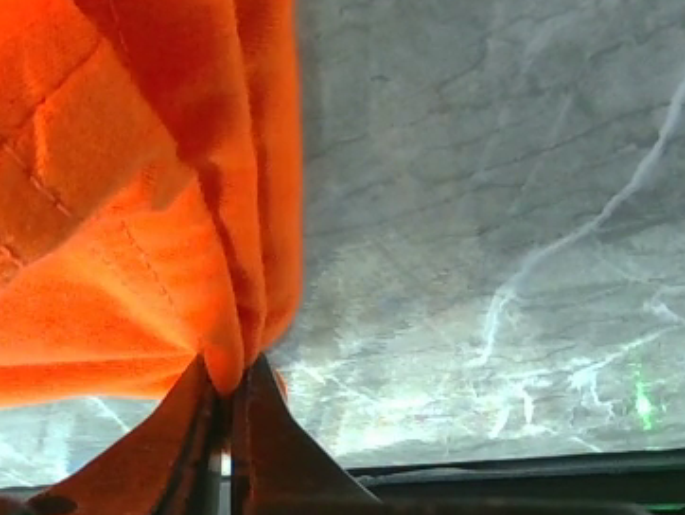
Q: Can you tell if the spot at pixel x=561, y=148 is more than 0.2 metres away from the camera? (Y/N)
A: N.
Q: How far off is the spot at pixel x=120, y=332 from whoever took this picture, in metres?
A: Roughly 0.12 metres.
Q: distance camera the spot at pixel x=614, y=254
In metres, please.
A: 0.11 metres from the camera.
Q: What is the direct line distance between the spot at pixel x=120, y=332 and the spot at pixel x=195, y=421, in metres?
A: Looks like 0.03 metres.
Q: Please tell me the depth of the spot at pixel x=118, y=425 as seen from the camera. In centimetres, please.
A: 20 centimetres, roughly.
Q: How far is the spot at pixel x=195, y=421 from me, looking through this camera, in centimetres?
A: 10 centimetres from the camera.
